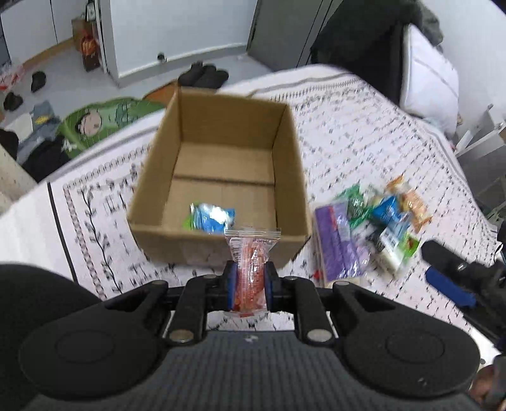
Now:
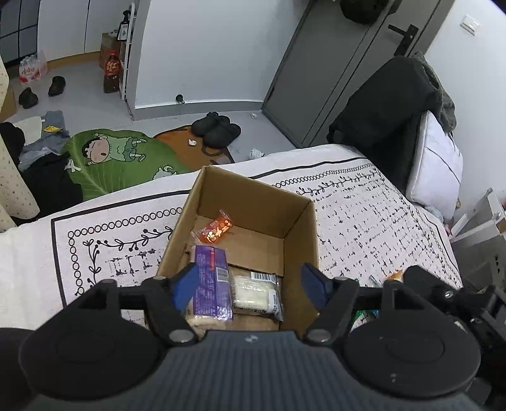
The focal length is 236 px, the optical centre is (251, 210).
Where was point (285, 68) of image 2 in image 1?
[262, 8]
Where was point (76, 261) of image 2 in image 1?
[73, 210]
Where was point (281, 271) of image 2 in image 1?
[271, 180]
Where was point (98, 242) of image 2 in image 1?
[91, 188]
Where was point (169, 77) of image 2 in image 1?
[145, 39]
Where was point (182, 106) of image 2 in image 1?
[165, 64]
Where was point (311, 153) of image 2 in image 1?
[293, 73]
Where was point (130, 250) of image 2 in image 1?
[121, 187]
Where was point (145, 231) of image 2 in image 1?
[133, 166]
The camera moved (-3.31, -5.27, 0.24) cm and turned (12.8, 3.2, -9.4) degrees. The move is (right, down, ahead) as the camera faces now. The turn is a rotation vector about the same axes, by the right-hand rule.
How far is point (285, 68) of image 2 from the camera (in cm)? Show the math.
In image 1: (262, 8)
Lens distortion: too large to triangulate
Estimated depth ~ 134.6 cm
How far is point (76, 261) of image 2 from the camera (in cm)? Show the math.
In image 1: (73, 210)
Lens distortion: too large to triangulate
Estimated depth ~ 24.0 cm
